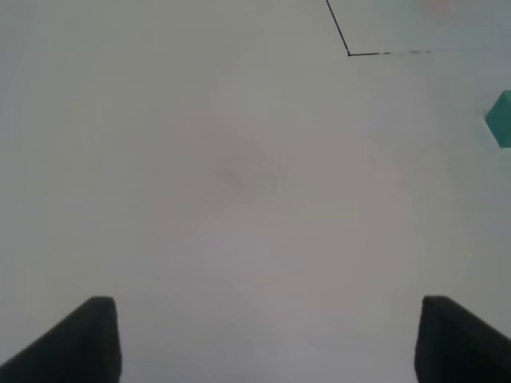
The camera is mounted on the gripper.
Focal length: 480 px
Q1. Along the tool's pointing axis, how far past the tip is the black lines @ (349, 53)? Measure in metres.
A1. 0.440

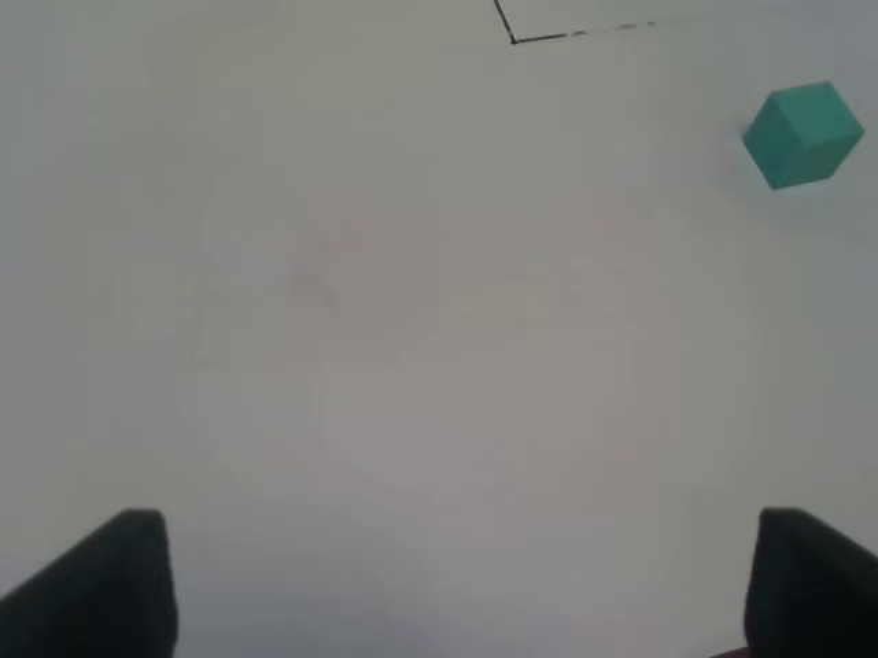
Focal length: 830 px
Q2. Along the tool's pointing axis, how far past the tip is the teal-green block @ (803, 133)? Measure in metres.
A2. 0.348

